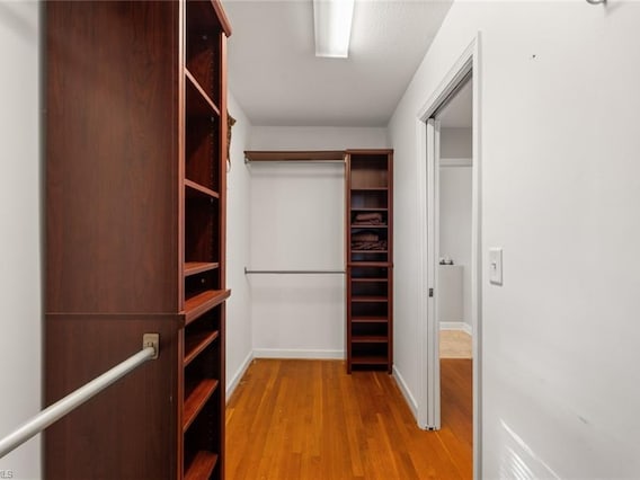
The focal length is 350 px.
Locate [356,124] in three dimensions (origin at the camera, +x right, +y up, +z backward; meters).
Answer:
(0.40, 1.26, -3.75)

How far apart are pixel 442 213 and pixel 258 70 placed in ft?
11.1

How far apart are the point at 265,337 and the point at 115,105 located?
3.17 m

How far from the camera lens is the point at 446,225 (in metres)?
4.92

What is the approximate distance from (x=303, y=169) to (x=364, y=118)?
0.84 metres

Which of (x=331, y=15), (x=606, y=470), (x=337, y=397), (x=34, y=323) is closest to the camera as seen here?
(x=606, y=470)

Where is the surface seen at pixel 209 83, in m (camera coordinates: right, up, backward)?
(-0.47, 0.67, -1.49)

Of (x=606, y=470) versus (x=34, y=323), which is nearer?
(x=606, y=470)

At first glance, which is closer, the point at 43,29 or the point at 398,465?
the point at 43,29

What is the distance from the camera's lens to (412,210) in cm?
267

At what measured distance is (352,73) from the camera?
2598 mm

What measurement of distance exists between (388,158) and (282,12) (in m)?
1.83

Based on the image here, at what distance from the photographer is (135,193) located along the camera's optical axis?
1.02 m

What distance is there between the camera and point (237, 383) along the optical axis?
310 cm

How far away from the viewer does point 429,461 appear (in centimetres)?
201

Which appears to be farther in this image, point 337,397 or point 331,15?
point 337,397

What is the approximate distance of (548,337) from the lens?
102 cm

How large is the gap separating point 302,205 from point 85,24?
9.45ft

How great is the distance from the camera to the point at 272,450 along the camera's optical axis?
2.11m

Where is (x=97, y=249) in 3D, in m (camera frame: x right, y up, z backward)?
(-0.65, -0.03, -1.02)

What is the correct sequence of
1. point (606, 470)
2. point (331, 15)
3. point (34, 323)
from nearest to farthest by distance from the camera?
point (606, 470) < point (34, 323) < point (331, 15)

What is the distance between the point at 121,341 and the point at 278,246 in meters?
2.85

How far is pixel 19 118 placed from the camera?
3.01 ft
